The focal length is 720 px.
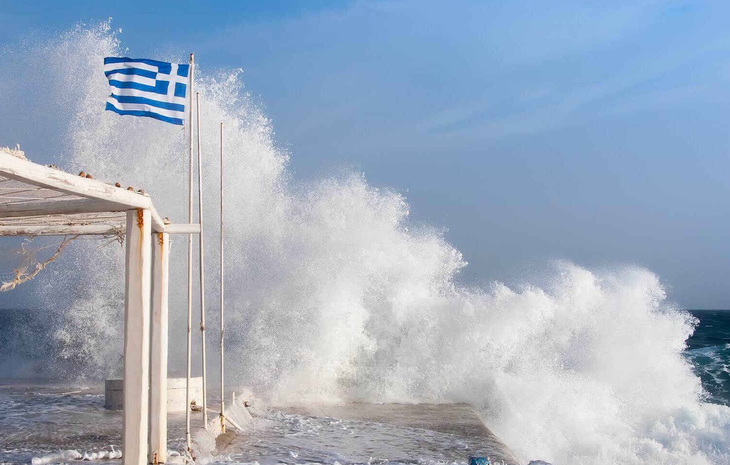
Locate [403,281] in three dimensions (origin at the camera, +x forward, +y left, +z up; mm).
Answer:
(18793, -994, -1297)

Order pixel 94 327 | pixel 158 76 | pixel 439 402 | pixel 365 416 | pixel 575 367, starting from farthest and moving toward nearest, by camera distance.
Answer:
pixel 94 327 → pixel 575 367 → pixel 439 402 → pixel 365 416 → pixel 158 76

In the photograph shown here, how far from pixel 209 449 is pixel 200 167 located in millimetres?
3330

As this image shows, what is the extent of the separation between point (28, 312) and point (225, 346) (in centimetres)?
1318

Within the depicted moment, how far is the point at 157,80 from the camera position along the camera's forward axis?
6.99 m

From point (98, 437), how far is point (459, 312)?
10573 millimetres

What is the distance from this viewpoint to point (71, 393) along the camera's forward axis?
1403 centimetres

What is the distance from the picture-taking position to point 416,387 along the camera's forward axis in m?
16.0

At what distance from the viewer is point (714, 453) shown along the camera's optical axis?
11669 millimetres

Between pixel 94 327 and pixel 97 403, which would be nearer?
pixel 97 403

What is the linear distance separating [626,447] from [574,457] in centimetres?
101

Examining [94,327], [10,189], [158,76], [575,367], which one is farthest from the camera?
[94,327]

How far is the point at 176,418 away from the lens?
10.8m

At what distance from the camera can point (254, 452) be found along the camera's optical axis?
8.64 m

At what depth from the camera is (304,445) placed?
9.18m

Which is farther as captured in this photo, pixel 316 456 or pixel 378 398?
pixel 378 398

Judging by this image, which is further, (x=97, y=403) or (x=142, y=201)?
(x=97, y=403)

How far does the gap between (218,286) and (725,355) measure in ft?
61.9

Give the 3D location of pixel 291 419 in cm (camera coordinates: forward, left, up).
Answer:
(1152, 119, -303)

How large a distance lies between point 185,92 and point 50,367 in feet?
56.5

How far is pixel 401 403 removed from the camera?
47.8 feet

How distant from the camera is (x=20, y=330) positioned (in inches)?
1049

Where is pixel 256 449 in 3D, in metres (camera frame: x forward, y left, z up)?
(8.84, 1.35, -2.70)
